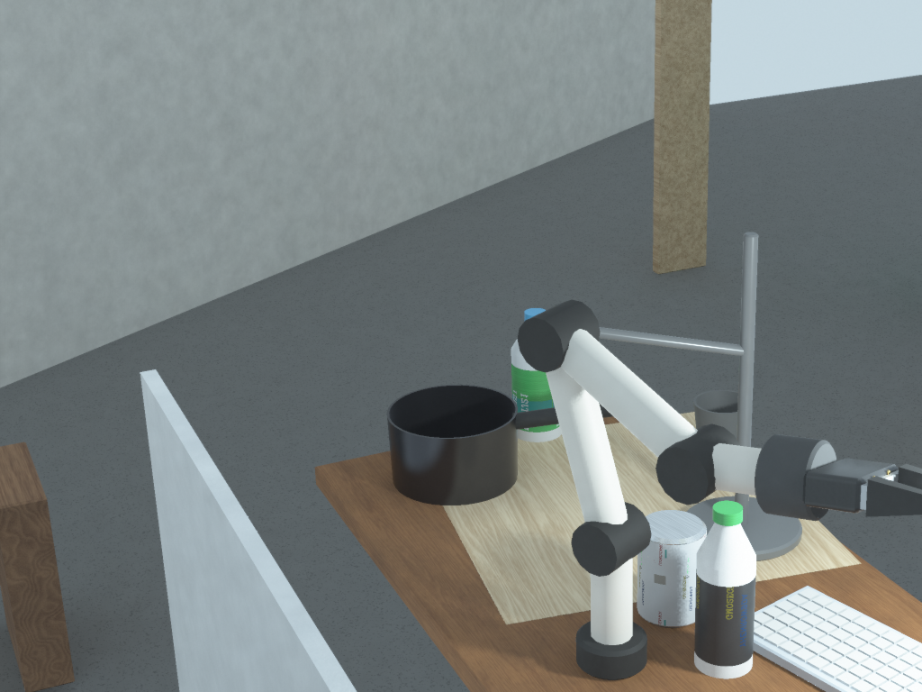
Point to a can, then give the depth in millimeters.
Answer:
(670, 569), 1670 millimeters

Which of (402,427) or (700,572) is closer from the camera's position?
(700,572)

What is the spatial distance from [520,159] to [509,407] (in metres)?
4.16

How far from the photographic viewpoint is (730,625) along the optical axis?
158.7cm

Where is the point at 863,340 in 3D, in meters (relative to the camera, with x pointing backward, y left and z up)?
(-4.420, -1.139, 0.017)

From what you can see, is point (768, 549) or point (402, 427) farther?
point (402, 427)

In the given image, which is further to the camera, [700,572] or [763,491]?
[700,572]

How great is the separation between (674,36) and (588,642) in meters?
3.38

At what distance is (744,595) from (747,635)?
0.168 ft

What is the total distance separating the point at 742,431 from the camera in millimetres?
1832

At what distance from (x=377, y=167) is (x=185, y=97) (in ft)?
3.12

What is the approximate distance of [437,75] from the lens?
18.386 ft

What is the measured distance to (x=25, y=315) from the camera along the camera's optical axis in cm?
435.1

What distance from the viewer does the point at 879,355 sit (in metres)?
4.31

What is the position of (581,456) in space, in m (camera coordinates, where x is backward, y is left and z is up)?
(-1.555, -0.120, -0.110)

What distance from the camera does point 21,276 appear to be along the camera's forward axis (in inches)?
169.75

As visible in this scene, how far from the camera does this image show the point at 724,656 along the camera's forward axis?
63.05 inches

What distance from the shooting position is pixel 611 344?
14.629ft
